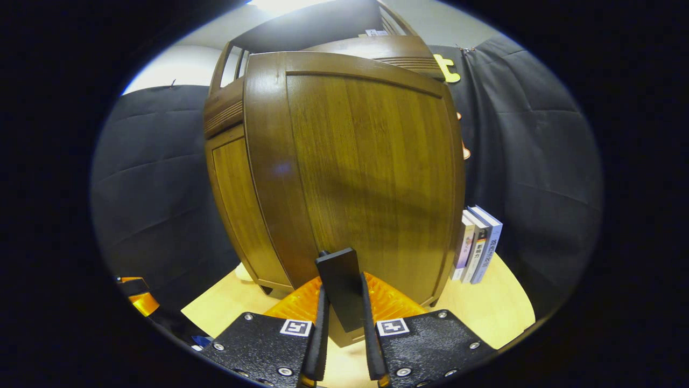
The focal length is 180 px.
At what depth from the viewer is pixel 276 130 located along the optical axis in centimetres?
9.5

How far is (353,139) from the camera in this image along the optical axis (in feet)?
0.391

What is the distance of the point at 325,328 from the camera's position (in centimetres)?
6.8

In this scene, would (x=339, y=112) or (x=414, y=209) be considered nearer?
(x=339, y=112)

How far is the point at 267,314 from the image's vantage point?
71 mm

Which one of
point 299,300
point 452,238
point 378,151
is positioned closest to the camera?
point 299,300

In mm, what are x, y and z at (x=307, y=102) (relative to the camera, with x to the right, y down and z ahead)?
(-27, -77, 102)

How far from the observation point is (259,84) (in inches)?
3.16

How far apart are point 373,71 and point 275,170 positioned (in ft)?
0.403

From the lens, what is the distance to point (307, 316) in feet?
0.252

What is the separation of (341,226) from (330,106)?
101 mm

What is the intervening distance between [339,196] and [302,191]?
0.091 feet

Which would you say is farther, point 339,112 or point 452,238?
point 452,238

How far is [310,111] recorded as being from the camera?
10.4 centimetres

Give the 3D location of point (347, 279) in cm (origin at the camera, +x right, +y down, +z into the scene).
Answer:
(0.2, 7.0, 11.8)

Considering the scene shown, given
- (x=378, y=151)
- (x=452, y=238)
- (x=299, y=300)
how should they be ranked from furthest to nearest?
(x=452, y=238)
(x=378, y=151)
(x=299, y=300)

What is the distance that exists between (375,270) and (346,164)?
0.377ft

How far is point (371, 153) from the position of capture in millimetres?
126

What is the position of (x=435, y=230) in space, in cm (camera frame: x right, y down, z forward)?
(10.1, 4.2, 17.3)

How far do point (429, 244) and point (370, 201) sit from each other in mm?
105

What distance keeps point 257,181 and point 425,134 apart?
0.148m

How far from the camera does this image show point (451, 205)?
17.0 cm

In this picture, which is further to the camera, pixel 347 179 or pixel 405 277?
pixel 405 277
